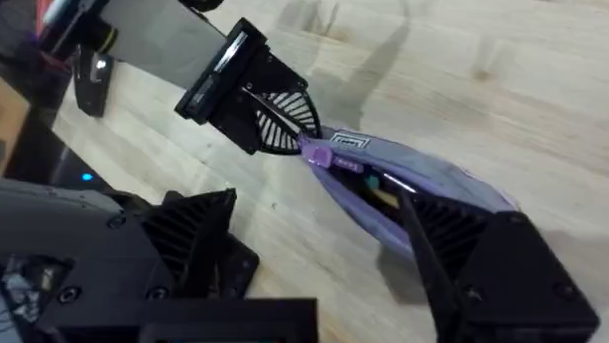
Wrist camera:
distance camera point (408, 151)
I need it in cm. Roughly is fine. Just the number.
33

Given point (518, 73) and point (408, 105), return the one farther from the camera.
point (408, 105)

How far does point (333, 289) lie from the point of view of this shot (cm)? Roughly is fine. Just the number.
41

